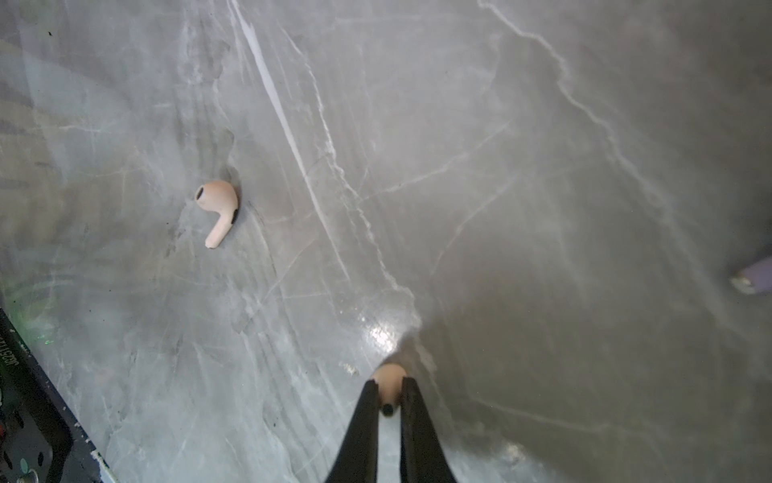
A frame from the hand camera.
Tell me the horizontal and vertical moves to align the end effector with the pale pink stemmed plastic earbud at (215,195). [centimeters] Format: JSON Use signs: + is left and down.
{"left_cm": 7.7, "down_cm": -5.0}
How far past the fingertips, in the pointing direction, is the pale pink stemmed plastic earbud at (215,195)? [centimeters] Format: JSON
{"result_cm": 5.5}
